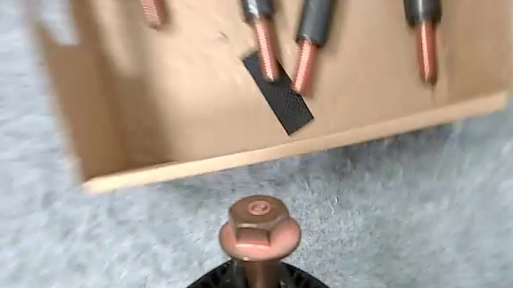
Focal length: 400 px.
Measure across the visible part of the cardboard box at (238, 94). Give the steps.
Physical span ~ 18.6 cm
Edge pixels: (53, 94), (509, 94)
Span in pixels = 509 - 53 = 456 px
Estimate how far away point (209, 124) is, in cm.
22.6
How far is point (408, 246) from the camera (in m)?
0.24
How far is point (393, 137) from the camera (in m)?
0.23
